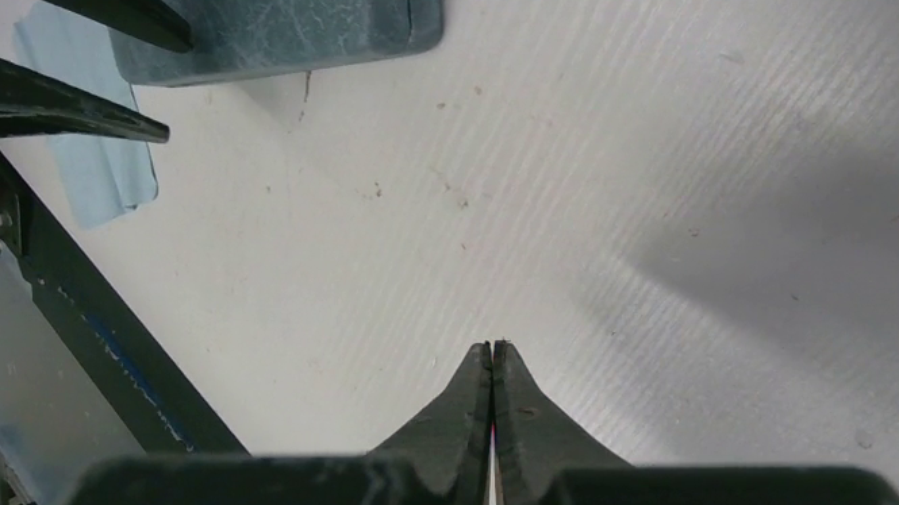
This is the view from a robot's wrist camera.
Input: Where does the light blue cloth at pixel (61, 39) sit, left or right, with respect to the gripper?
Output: left
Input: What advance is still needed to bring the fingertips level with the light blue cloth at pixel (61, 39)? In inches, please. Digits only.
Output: 10
